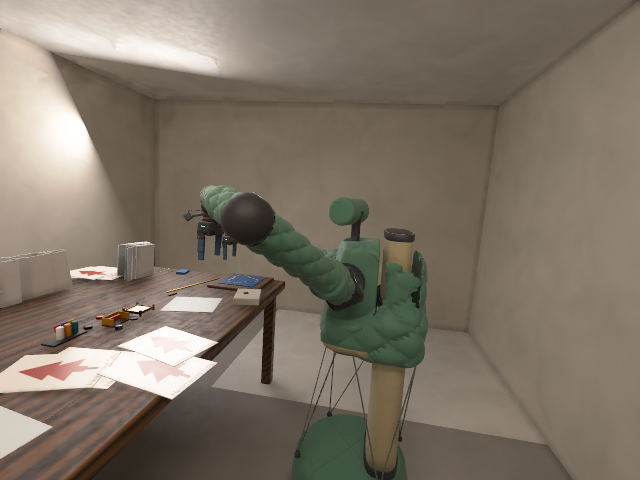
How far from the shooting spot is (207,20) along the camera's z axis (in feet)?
6.210

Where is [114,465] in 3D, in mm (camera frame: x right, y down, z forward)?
(-1007, 1105, 1529)

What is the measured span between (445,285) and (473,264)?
1.192 feet

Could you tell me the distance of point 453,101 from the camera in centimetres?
306.4

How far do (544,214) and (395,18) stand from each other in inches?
61.88

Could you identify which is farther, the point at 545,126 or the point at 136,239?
the point at 136,239

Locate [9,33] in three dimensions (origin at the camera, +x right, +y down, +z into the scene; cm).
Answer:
(-221.2, -147.1, 222.3)

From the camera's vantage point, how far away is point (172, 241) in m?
3.877

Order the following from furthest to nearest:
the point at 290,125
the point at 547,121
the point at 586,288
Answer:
the point at 290,125 > the point at 547,121 > the point at 586,288

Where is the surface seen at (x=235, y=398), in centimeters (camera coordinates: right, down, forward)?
(-56.4, 105.8, 208.3)

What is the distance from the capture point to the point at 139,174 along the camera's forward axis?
3565 millimetres

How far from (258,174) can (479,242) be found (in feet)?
8.288

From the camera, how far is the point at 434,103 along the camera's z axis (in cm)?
316.3

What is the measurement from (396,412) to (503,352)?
1744 millimetres

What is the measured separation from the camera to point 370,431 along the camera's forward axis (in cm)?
132.0

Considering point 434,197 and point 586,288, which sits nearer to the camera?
point 586,288

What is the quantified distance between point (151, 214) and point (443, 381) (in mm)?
3614

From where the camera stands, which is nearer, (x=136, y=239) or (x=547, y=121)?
(x=547, y=121)

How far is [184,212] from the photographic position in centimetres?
380.2

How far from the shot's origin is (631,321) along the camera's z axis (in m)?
1.354

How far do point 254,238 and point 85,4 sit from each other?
7.074 ft

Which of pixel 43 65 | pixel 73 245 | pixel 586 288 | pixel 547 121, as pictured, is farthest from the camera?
pixel 73 245

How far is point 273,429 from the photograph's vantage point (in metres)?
1.831
